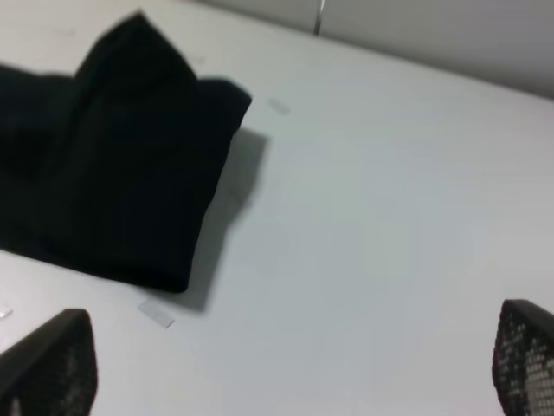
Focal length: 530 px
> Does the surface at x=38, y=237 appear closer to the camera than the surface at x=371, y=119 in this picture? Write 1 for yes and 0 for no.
1
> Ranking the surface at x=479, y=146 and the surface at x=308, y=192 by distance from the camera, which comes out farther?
the surface at x=479, y=146
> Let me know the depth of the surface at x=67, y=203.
413 mm
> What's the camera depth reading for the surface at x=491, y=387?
416 mm
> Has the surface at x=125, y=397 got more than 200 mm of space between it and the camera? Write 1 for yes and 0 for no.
1
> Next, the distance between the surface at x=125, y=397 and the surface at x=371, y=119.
402 mm
